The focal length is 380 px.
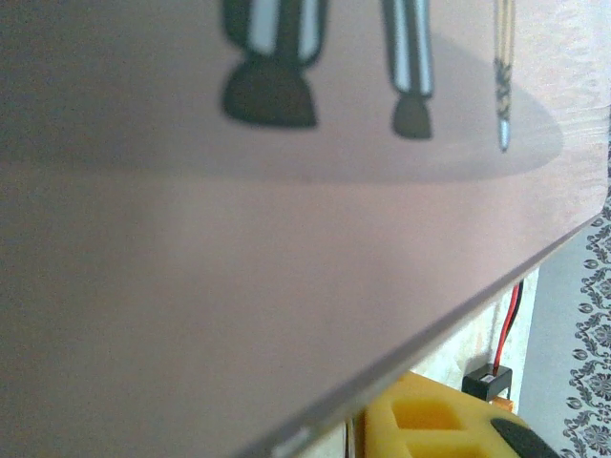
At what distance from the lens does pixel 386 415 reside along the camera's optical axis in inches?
2.45

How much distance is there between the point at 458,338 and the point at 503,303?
0.107m

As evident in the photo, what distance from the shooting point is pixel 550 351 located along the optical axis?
19.14 inches

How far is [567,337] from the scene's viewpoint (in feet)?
1.576

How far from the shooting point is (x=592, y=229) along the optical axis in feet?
1.662

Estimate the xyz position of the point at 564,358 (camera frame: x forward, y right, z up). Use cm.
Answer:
(47.5, 34.0, -16.1)

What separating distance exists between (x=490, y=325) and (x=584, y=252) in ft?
0.940

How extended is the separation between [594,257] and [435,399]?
56.3 centimetres

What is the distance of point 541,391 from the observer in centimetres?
47.6

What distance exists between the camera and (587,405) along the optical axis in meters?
0.445

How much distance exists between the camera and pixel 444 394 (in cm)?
6.9

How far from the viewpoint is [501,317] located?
347mm

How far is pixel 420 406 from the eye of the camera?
0.065 meters

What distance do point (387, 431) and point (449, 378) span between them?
0.783 ft

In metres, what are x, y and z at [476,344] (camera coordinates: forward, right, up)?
(0.305, 0.145, -0.092)

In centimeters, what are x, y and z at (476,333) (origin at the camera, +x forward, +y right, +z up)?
(30.3, 14.4, -8.2)
